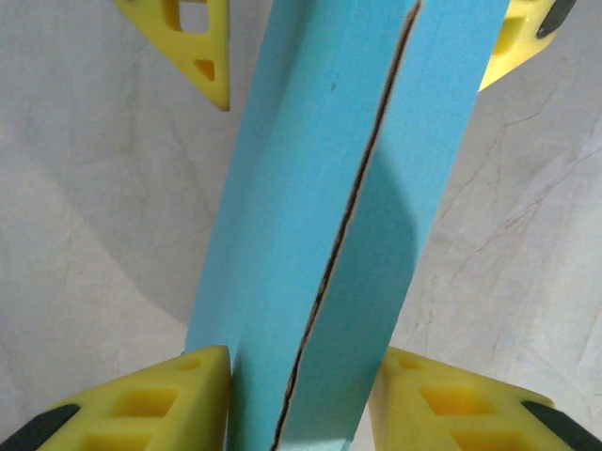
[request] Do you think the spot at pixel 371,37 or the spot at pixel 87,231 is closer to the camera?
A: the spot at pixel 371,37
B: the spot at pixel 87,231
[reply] A: the spot at pixel 371,37
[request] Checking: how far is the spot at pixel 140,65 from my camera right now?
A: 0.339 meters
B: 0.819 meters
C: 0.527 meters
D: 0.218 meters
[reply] D: 0.218 meters
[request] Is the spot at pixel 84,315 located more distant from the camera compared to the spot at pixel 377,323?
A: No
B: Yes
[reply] B: Yes
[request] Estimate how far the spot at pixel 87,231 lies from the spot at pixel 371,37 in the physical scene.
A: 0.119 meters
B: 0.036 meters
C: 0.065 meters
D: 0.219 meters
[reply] D: 0.219 meters
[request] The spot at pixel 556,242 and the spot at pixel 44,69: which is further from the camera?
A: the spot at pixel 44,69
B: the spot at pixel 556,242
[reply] A: the spot at pixel 44,69
